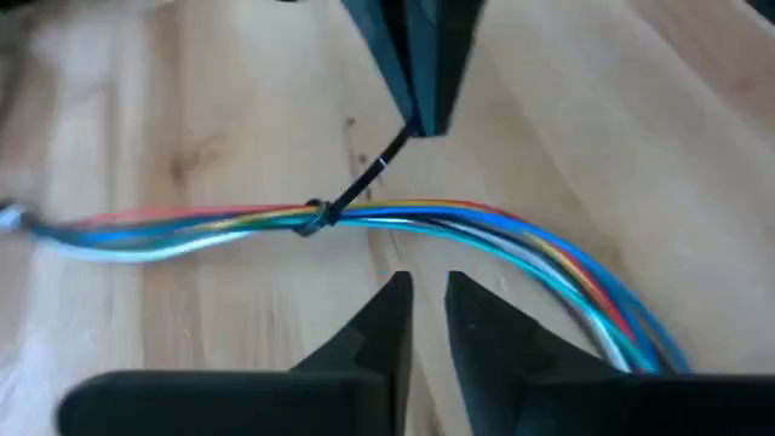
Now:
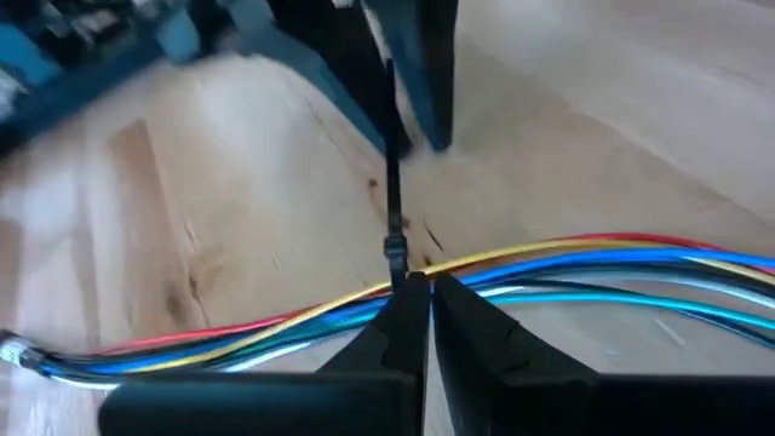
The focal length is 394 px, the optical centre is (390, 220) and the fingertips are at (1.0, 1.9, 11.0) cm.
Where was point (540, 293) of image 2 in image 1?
[435, 230]
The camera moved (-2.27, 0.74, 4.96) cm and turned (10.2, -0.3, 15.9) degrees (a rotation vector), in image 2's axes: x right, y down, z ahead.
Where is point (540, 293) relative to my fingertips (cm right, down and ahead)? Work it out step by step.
In image 1: (435, 230)
Lens distortion: small
Without the rotation = (435, 230) rotated by (-10.2, 0.3, -15.9) degrees = (449, 287)
Disparity in x = 449 - 540 = -91 px
Pixels from centre = 449 - 390 = 59 px
Depth = (focal length · move right - pixels from centre · move ahead) / disparity = (394 · (-2.27) - 59 · 4.96) / (-91) = (-894.38 - 292.64) / (-91) = -1187.02 / (-91) = 13.0 cm
Right of the camera = (x - centre x) · depth / focal length = (540 - 390) · 13.0 / 394 = 4.9 cm
Down from the camera = (y - centre y) · depth / focal length = (293 - 220) · 13.0 / 394 = 2.4 cm
Offset = (right, down, depth) - fingertips = (4.9, 2.4, 13.0) - (1.0, 1.9, 11.0) = (3.9, 0.5, 2.0) cm
Between the fingers? no
